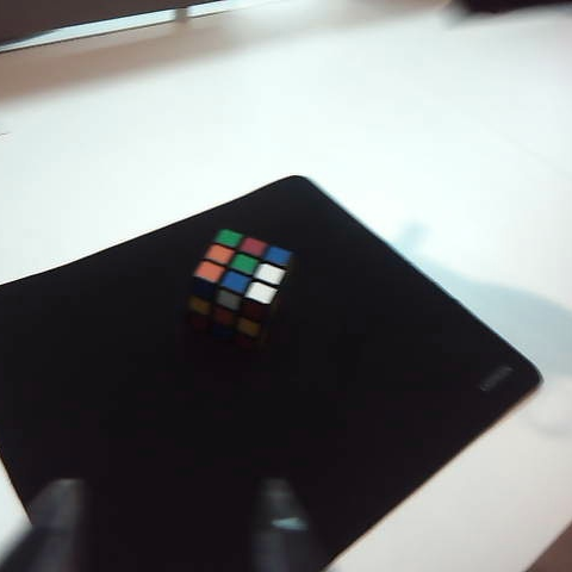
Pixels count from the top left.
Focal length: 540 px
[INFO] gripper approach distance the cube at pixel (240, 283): 0.258 metres.
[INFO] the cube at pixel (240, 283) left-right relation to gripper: Right.
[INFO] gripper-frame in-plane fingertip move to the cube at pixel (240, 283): Right 0.018 metres; down 0.096 metres.
